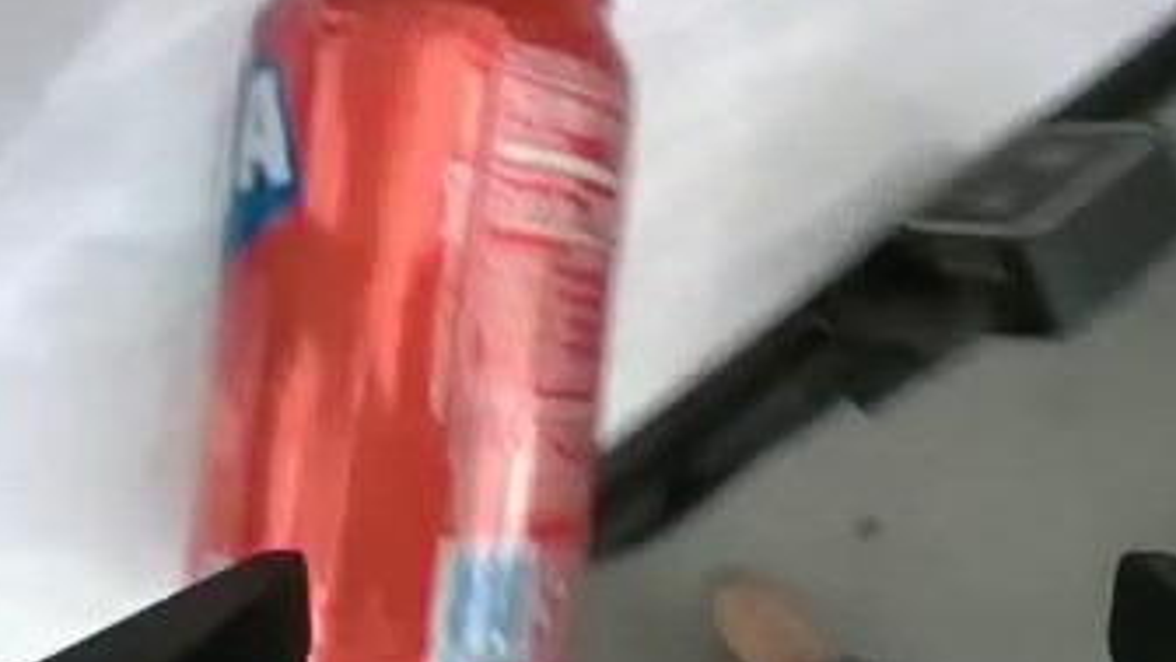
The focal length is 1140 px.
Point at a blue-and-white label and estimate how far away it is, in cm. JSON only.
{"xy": [264, 159], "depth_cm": 16.7}
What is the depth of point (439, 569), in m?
0.165
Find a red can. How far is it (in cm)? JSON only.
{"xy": [428, 138], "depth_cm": 16.1}
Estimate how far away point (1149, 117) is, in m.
0.299
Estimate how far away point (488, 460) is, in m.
0.167
